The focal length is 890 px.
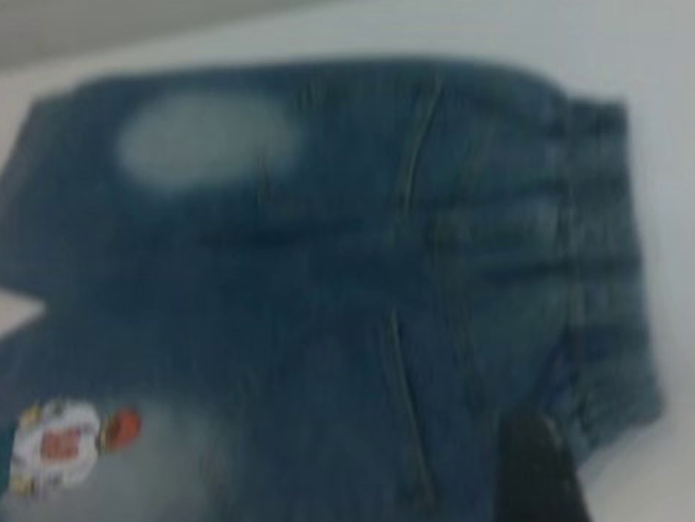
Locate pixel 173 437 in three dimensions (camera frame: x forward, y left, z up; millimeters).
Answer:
(532, 102, -104)

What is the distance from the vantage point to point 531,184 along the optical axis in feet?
1.768

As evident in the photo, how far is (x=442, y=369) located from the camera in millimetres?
490

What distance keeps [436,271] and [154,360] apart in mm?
187

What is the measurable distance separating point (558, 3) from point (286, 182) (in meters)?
0.230

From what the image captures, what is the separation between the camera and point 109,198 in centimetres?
65.9

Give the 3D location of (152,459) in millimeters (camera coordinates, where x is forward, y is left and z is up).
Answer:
(531, 114, -116)

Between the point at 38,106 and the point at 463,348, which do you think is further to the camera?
the point at 38,106

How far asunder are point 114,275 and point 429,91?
0.250 meters

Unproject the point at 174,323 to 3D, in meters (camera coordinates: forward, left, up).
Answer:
(0.573, 0.110, -0.040)

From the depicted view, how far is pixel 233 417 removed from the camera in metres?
0.522

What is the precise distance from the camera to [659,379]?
45.6cm

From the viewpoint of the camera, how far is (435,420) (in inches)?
18.68

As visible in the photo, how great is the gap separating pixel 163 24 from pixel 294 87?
0.246 m

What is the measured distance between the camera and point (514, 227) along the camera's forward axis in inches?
20.58

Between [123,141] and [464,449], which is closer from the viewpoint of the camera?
[464,449]

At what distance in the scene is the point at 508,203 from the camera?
53.5 cm

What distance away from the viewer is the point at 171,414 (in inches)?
21.27

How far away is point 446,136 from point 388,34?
0.122m

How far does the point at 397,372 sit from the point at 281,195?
168 mm
